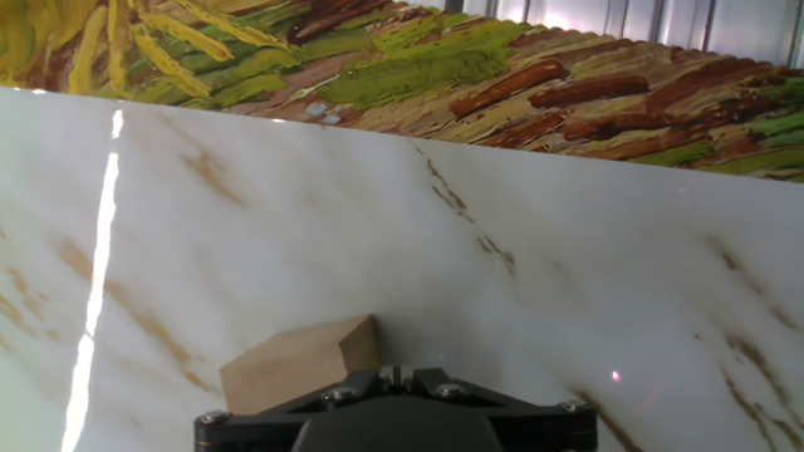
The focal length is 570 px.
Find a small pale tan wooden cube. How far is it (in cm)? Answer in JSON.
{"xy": [308, 357], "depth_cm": 24.9}
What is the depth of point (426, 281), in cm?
29.9
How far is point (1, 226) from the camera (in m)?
0.342
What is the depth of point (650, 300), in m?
0.280
